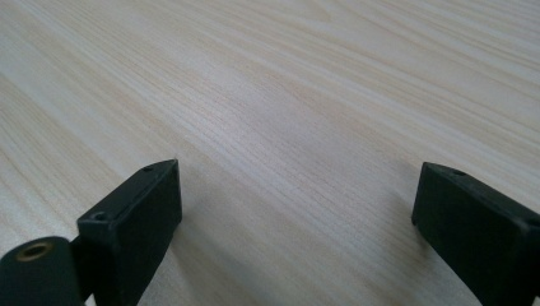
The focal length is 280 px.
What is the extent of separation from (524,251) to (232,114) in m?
0.103

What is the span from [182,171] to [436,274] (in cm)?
9.8

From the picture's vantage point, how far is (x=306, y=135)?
11.8 centimetres

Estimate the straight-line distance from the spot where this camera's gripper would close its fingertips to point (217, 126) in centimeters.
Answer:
3.7

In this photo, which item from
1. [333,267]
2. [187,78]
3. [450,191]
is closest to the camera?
[450,191]

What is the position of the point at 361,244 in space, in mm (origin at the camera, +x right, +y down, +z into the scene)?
(32, 32, 97)

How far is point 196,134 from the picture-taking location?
0.118 meters

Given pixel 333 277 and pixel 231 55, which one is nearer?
pixel 333 277

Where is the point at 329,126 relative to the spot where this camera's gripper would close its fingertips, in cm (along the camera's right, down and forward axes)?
(1.7, -1.8, 0.8)

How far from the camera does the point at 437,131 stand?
0.391ft

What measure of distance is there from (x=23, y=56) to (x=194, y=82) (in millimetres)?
91

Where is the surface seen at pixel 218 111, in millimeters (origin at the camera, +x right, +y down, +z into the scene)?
(-23, -18, 124)

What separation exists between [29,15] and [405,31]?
0.688ft

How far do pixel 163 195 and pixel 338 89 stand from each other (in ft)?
0.306

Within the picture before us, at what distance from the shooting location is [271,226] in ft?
0.328

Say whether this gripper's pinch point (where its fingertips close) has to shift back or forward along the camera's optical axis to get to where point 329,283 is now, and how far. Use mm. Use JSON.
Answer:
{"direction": "back", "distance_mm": 21}

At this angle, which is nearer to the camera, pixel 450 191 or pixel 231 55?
pixel 450 191

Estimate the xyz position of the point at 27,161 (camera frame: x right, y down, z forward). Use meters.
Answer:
(-0.099, 0.003, 0.112)

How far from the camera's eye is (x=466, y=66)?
0.450 ft

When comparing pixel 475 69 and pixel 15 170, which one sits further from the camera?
pixel 475 69

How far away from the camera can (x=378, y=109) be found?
12.5 centimetres

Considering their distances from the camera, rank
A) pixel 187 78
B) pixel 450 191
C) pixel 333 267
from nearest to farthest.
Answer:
pixel 450 191 → pixel 333 267 → pixel 187 78

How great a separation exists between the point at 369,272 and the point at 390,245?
0.040ft

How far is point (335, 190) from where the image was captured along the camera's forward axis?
10.7 centimetres

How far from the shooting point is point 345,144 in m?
0.116

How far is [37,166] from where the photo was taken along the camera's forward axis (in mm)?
111

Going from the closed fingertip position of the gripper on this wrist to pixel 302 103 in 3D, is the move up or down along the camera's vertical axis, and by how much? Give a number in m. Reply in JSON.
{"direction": "up", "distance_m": 0.029}
